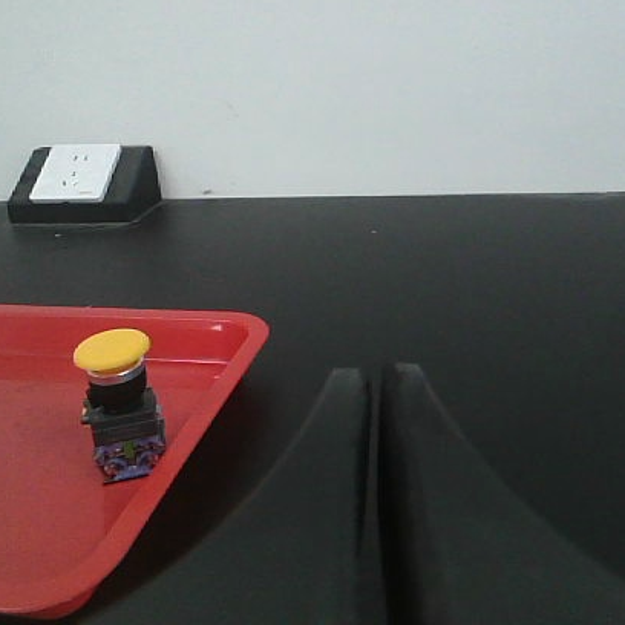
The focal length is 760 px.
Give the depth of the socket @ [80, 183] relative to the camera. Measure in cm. approximately 87.3 centimetres
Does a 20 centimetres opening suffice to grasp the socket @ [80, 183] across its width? yes
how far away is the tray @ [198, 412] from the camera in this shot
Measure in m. approximately 0.422 metres
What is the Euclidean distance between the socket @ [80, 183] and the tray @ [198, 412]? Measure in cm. approximately 53.2 centimetres
